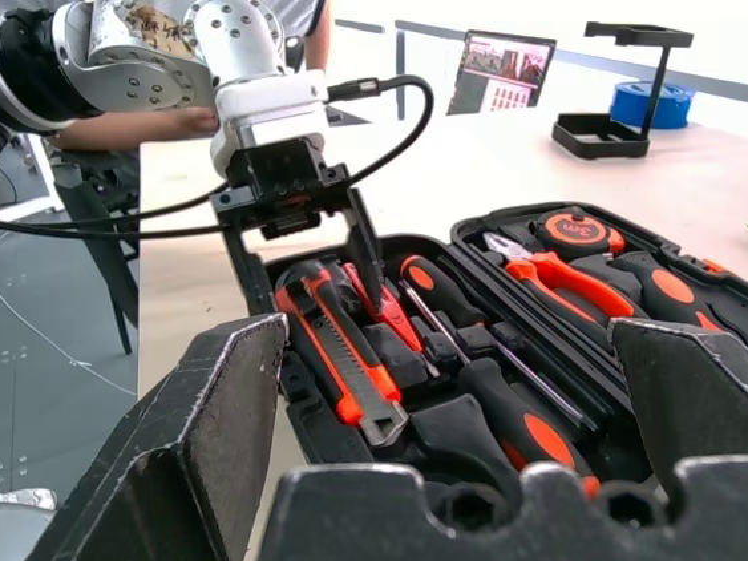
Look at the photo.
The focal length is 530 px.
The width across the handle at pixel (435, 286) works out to 2.1 cm.
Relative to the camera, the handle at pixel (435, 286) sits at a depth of 33.0 cm.
